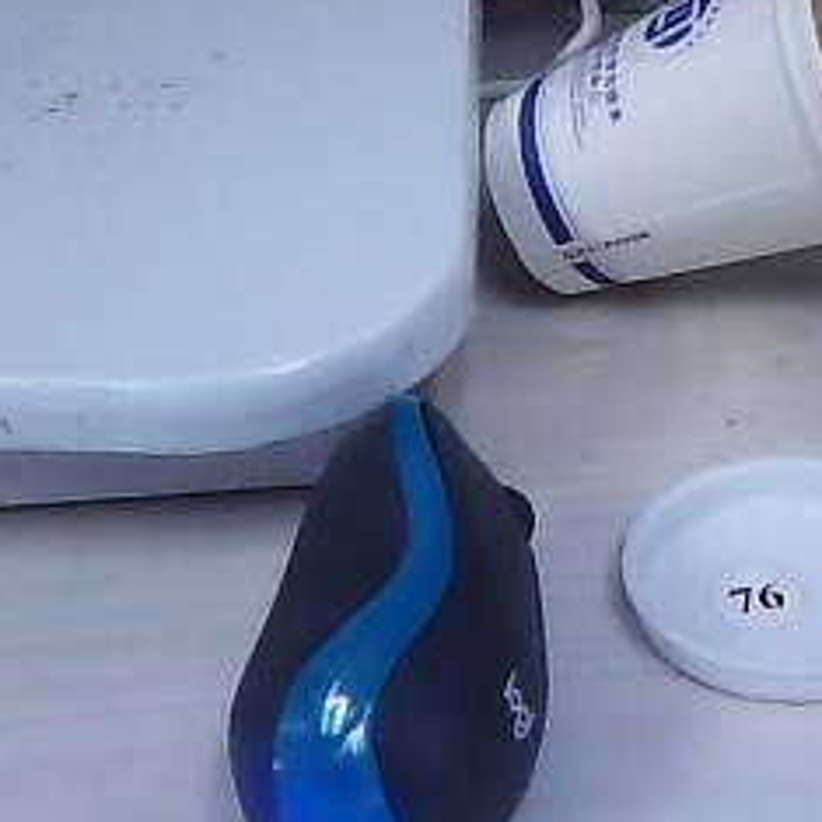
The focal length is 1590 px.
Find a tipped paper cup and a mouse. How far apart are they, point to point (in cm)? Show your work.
Tipped paper cup: at (711, 148), depth ≈ 35.9 cm
Mouse: at (386, 676), depth ≈ 24.4 cm
Gap in the image plane ≈ 12.0 cm
Depth gap = 35.9 − 24.4 = 11.5 cm
Distance = √(gap in the image plane² + depth gap²) = √(12.0² + 11.5²) = 16.6 cm
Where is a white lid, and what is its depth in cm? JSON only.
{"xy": [795, 578], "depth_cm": 32.4}
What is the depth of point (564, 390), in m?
0.385
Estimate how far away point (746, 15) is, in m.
0.353
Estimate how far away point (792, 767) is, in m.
0.289
